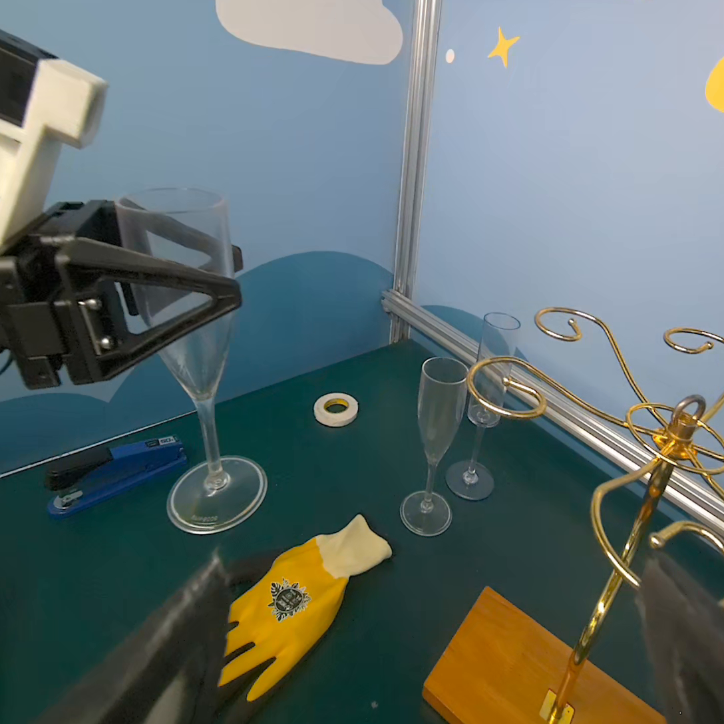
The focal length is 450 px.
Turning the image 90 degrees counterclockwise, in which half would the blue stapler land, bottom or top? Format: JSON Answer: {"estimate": "bottom"}
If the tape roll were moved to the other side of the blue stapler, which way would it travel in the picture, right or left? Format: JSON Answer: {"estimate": "left"}
